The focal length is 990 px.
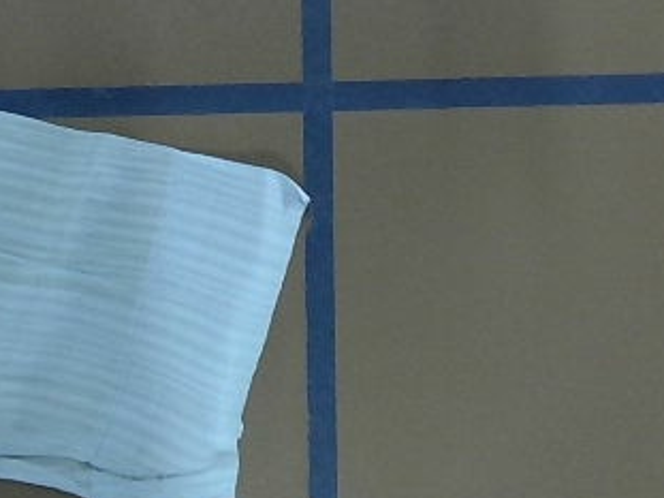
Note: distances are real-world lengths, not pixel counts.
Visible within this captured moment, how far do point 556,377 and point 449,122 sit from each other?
0.309 feet

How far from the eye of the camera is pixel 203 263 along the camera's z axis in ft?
1.082

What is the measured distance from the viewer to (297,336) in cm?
34.0

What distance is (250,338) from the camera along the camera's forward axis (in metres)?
0.331

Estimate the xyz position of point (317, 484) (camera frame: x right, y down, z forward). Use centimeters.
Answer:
(-0.5, 8.1, 34.1)

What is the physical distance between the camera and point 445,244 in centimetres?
34.0

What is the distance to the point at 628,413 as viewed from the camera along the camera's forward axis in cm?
34.6

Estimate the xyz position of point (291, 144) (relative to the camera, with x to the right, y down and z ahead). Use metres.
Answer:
(-0.014, -0.036, 0.336)

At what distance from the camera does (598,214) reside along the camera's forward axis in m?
0.342

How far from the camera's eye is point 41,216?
329 mm

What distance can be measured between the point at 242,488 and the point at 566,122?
167 millimetres

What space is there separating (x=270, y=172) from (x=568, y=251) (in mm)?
105

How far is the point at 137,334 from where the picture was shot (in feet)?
1.085

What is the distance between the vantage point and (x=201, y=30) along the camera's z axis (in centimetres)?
33.2

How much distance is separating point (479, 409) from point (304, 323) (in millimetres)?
67

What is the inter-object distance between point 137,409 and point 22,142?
0.099 meters

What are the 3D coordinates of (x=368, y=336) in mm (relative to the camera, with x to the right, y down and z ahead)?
(12, 30, 341)

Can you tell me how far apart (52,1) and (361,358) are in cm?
16.1
